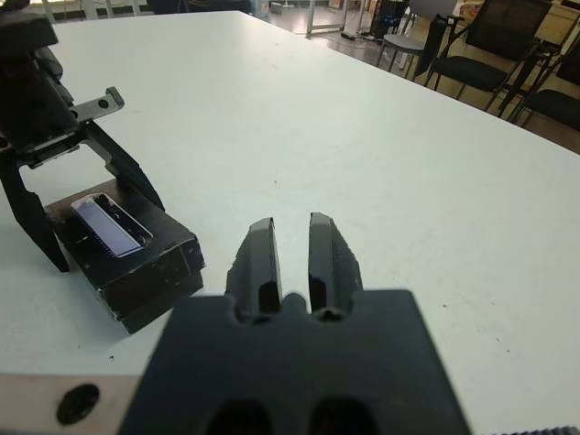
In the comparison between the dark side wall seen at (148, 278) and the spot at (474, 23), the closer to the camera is the dark side wall seen at (148, 278).
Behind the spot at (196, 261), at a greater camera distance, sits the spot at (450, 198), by 126 millimeters.
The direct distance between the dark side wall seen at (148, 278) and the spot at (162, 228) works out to 32 millimeters.
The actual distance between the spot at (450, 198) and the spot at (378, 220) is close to 104 millimeters.
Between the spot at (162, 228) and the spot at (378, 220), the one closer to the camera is the spot at (162, 228).
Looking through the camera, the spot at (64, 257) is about 185 millimeters away.
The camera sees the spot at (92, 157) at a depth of 277 millimeters.
